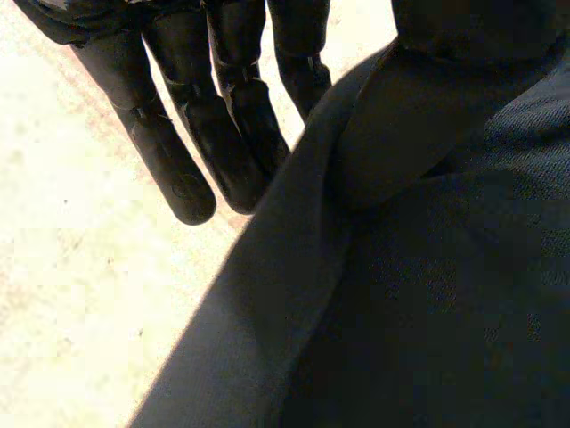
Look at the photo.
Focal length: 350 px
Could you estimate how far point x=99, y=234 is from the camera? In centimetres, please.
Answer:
~51.8 centimetres
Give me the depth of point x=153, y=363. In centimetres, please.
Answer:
~54.0 centimetres
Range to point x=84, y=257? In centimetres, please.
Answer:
~51.0 centimetres
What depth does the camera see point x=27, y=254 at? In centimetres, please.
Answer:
~48.3 centimetres
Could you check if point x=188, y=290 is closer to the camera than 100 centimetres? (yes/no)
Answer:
Yes
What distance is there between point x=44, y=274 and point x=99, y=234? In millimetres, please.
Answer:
~87 millimetres
